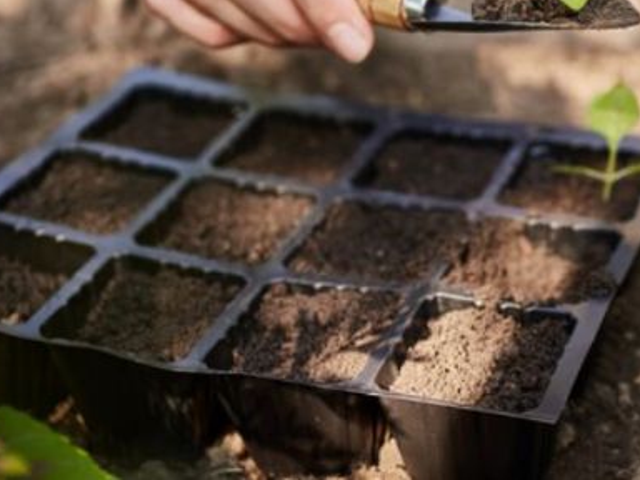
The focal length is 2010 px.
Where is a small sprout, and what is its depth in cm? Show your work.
Pixel: (612, 130)
Edges: (605, 200), (620, 80)
Span in pixels = sqrt((620 - 605)**2 + (200 - 80)**2) = 121 px
Physical span ~ 4.8 cm
Depth = focal length * physical span / span in pixels = 2010 * 4.8 / 121 = 79.7 cm
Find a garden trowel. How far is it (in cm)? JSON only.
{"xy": [432, 5], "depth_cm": 73.6}
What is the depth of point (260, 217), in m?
0.824
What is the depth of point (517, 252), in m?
0.793
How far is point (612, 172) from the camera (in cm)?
82.7
